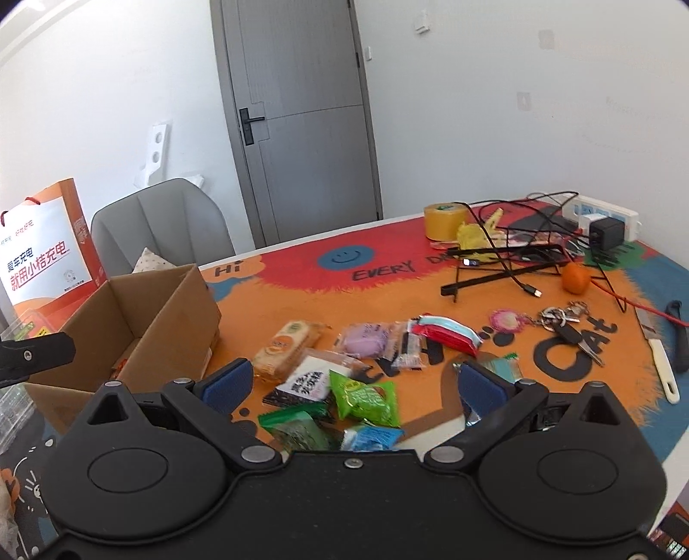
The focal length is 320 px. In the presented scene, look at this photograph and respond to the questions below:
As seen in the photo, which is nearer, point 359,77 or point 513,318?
point 513,318

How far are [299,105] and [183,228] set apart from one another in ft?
3.926

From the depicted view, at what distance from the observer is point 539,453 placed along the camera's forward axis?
0.166 ft

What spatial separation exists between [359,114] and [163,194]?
1.366 metres

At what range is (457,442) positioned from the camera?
60 millimetres

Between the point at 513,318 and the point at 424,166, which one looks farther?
the point at 424,166

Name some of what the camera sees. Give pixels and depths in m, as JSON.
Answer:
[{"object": "slick green packet", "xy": [366, 396], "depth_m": 0.238}, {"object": "loose snacks", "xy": [345, 371], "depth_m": 0.276}]

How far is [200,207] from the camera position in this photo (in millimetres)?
945

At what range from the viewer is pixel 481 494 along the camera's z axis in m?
0.044

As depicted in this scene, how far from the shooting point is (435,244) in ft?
1.737

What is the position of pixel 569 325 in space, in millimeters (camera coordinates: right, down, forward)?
(236, 45, 293)

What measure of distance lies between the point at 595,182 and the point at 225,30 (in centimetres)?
199.3

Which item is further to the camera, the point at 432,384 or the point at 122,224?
the point at 122,224

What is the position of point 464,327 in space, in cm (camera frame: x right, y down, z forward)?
(11.0, 4.3, 30.4)

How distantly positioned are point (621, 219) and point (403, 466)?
581 mm

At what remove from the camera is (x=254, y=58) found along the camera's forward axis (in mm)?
1493

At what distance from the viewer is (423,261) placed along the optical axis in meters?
0.481

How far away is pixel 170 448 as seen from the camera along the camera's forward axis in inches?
2.02
